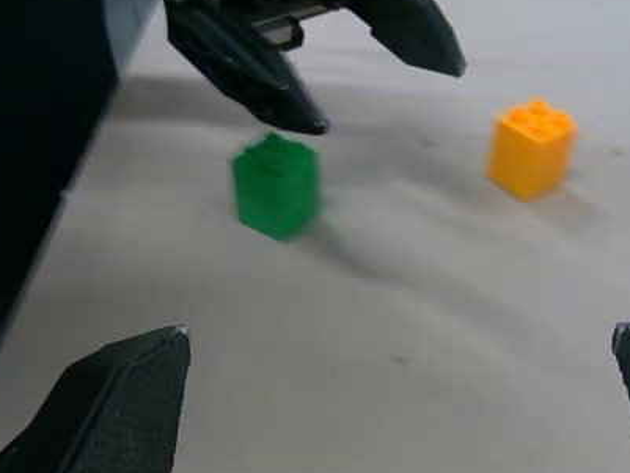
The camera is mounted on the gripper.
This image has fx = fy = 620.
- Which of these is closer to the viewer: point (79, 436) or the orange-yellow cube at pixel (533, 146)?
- point (79, 436)
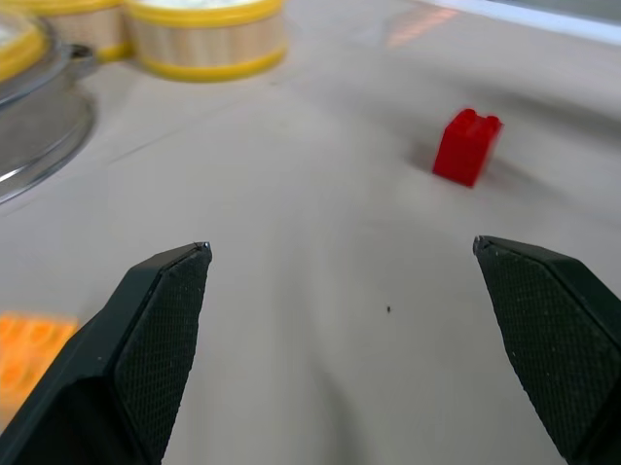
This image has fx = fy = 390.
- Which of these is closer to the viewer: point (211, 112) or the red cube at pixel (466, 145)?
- the red cube at pixel (466, 145)
